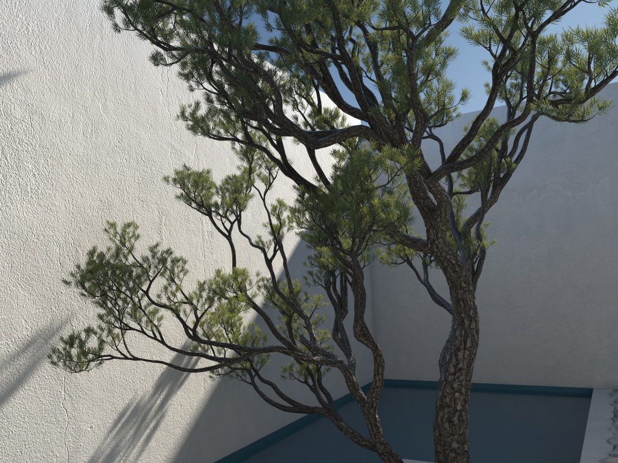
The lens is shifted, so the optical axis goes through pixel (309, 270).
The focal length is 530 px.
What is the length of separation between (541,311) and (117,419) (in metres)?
3.97

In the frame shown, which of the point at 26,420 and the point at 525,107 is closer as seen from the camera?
the point at 525,107

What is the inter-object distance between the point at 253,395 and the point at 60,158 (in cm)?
214

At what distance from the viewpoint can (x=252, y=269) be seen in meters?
4.07

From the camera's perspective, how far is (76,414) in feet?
8.86

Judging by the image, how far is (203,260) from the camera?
11.8 feet

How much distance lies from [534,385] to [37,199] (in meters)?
4.59

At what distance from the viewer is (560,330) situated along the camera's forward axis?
16.5ft

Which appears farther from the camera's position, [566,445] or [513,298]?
[513,298]

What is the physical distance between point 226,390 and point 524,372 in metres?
3.08

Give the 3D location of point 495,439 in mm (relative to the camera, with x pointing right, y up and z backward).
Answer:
(1331, -1210, -3816)

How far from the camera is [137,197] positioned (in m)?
3.13

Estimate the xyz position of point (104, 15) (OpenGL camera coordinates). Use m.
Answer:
(-1.15, 1.43, -3.00)

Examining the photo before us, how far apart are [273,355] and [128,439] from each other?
4.86 ft

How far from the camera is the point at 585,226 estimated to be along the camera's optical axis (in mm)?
4919

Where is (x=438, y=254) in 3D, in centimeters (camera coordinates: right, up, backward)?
(65, 8, -267)

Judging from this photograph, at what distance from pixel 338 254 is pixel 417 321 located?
362cm

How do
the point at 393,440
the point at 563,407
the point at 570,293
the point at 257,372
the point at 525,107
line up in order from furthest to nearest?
1. the point at 570,293
2. the point at 563,407
3. the point at 393,440
4. the point at 257,372
5. the point at 525,107

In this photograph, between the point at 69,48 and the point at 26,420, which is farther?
the point at 69,48

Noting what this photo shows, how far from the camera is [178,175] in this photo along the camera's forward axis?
2487mm

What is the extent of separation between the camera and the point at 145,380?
3.10m

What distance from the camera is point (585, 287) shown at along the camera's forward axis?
16.2ft

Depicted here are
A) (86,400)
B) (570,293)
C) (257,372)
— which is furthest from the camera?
(570,293)
